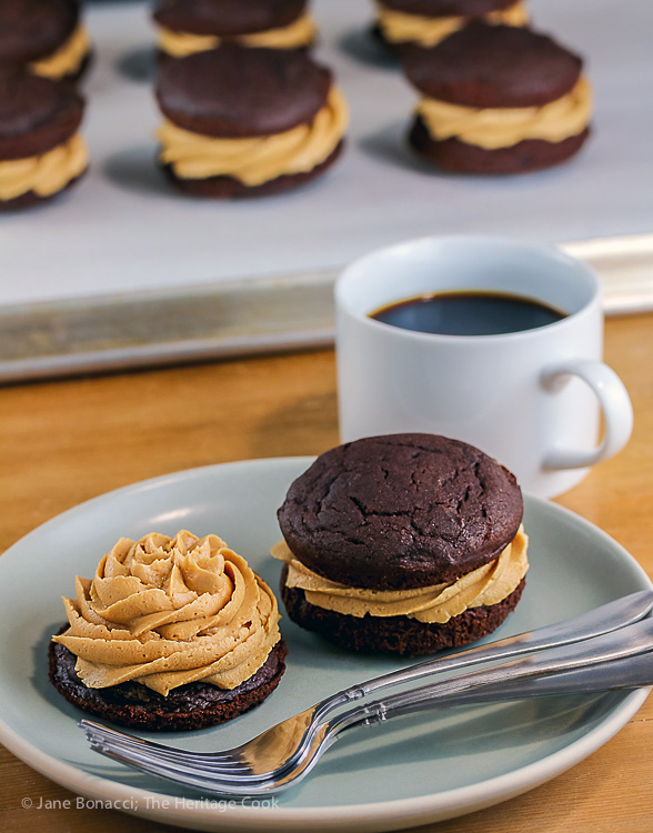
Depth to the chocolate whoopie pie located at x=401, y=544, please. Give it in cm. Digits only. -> 47.1
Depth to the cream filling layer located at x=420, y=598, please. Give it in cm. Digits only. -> 47.9
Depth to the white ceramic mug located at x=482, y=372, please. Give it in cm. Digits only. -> 54.4
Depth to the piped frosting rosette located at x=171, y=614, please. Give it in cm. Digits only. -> 46.2
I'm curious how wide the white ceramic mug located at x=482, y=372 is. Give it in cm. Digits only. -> 7.2
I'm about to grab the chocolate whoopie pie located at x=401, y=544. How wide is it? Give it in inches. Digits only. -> 3.0
